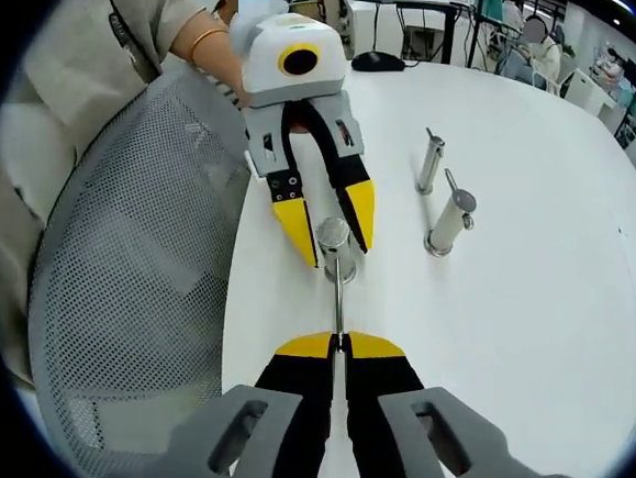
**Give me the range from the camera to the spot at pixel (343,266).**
roughly 15.4 centimetres

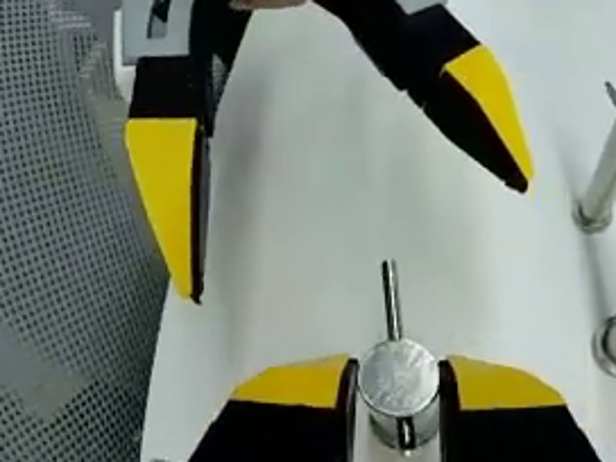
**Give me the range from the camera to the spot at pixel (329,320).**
roughly 18.6 centimetres

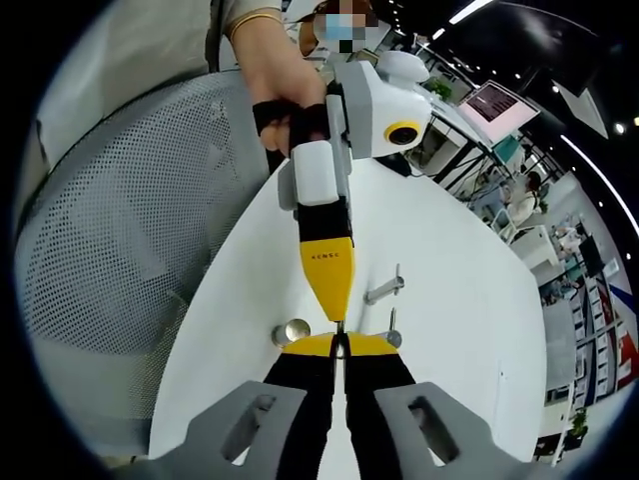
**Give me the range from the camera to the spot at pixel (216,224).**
roughly 24.4 centimetres

